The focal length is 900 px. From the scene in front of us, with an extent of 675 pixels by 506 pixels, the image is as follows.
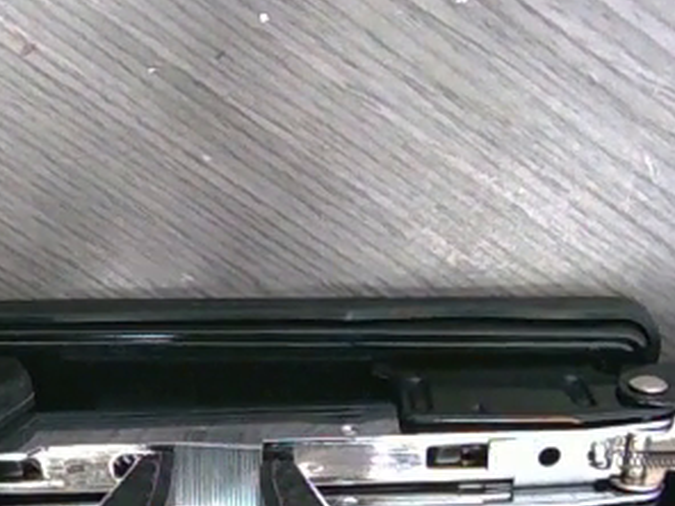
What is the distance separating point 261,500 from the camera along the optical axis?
0.136 m

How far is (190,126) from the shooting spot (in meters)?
0.162

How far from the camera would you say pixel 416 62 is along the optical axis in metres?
0.160

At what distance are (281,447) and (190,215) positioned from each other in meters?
0.048

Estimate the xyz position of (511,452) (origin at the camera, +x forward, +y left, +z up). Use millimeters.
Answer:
(152, -29, -34)

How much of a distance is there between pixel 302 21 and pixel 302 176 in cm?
2.6

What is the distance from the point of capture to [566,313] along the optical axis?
0.568ft

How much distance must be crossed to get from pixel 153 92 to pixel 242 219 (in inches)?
1.10

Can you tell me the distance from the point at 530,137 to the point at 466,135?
11 millimetres

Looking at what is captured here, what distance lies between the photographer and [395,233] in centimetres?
17.0

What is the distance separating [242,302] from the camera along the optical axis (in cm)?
17.2

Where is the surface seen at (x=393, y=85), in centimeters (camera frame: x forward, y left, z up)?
(16.2, -0.9, 2.8)

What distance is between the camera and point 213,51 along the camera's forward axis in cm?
15.8

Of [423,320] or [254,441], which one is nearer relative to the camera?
[254,441]

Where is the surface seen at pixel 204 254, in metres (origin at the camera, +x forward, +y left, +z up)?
(0.170, 0.025, 0.000)

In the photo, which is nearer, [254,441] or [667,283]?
[254,441]

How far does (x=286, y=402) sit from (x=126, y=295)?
0.123ft

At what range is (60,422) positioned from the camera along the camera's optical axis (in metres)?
0.153

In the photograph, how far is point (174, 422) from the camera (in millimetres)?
152

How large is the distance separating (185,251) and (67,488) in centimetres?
4.9
